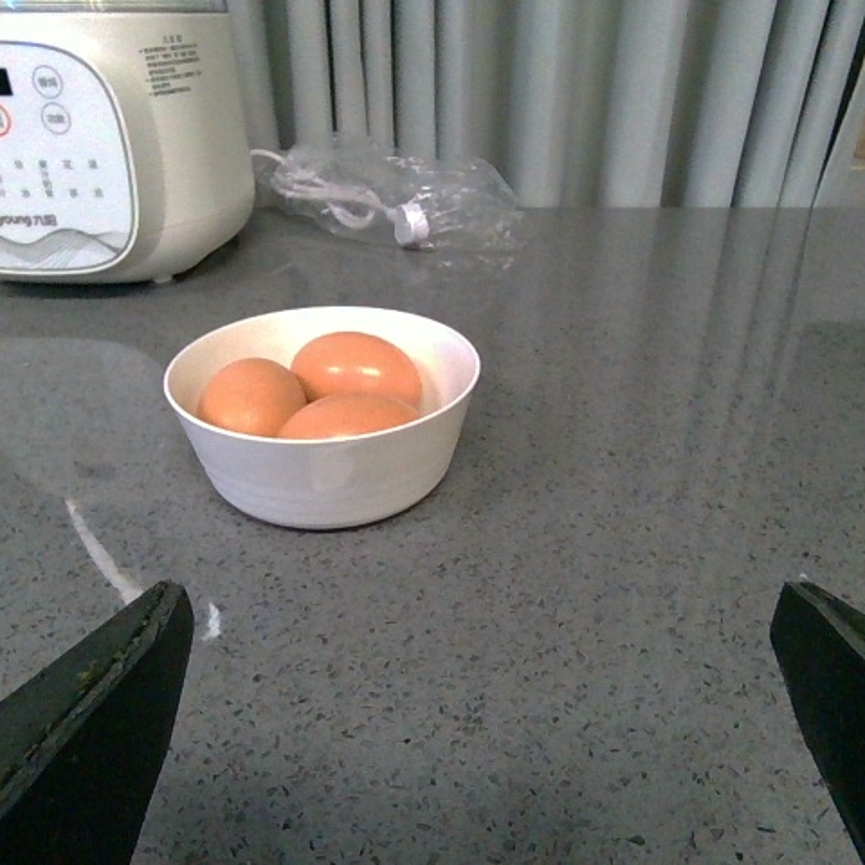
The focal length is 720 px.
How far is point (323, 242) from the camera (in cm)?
58.5
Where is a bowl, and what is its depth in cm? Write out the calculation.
Location: (359, 478)
Edges: (179, 418), (464, 418)
Size in pixels = 464 - 179 = 285 px
Real size ~ 9.6 cm
Distance = focal length * real size / size in pixels = 720 * 9.6 / 285 = 24.3 cm
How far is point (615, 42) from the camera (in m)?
0.65
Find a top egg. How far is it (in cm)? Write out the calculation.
Location: (346, 361)
Edges: (292, 363), (416, 372)
Size in pixels = sqrt((416 - 292)**2 + (372 - 363)**2) = 124 px
Real size ~ 5.2 cm
Distance = focal length * real size / size in pixels = 720 * 5.2 / 124 = 30.2 cm
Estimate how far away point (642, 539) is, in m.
0.26
